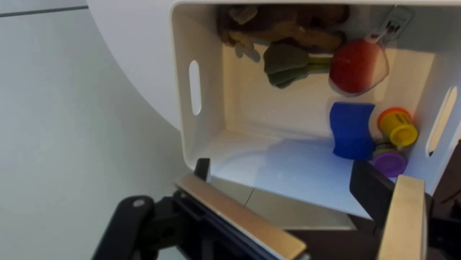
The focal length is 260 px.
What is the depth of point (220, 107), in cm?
57.2
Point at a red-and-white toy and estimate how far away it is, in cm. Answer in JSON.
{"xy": [354, 66], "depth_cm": 39.5}
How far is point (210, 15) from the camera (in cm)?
46.9
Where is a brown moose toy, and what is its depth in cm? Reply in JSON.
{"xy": [284, 27], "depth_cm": 38.9}
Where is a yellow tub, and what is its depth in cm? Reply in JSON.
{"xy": [398, 126], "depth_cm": 42.0}
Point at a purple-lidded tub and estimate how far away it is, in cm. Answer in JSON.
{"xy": [389, 163], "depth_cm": 45.9}
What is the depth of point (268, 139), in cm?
57.5
